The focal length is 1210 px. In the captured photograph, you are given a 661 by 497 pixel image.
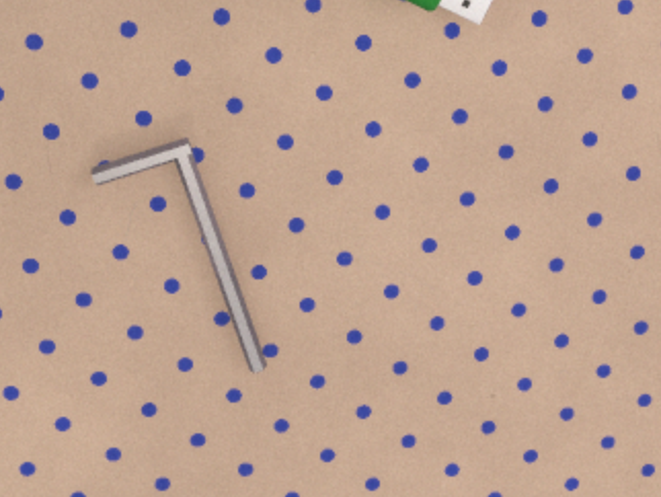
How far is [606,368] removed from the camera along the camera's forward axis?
0.33 metres

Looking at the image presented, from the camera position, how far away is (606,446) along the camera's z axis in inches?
13.50

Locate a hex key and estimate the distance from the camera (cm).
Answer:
(206, 228), 30.2 cm

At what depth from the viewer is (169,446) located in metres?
0.33

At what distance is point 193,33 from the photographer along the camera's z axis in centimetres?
28.8

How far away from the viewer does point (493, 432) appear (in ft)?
1.11

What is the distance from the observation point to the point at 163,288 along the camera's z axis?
1.020 ft

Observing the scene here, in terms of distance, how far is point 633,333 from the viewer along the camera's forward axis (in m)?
0.33
